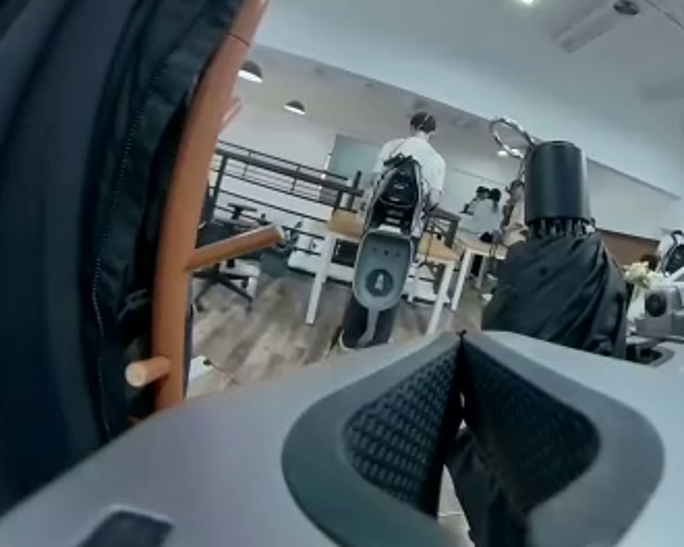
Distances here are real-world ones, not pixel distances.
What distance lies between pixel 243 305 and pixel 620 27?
446.8 centimetres

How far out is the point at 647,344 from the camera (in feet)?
0.49

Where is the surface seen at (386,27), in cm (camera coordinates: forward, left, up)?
(260.6, -29.8, 251.0)

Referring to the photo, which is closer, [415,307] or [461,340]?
[461,340]

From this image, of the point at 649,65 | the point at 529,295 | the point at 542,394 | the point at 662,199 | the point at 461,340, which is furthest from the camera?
the point at 662,199

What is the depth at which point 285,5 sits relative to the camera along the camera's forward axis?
8.686ft

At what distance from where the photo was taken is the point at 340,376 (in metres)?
0.09

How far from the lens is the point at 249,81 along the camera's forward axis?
13.346 ft

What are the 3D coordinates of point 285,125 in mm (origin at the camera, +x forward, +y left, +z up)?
(4189, 891, 1993)

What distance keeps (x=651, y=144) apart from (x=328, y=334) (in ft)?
15.34

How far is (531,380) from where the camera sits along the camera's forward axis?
0.226 feet

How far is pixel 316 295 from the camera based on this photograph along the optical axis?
2.47 m

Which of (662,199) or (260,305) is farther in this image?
(662,199)

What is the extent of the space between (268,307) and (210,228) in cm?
73.6

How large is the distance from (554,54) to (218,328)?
4.24m

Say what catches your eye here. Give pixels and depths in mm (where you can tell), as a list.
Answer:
- black coat [36,168]
- wooden coat rack [212,121]: 260 mm
- umbrella [556,274]: 133 mm

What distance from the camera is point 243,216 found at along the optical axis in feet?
9.10

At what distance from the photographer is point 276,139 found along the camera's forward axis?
427.8 cm
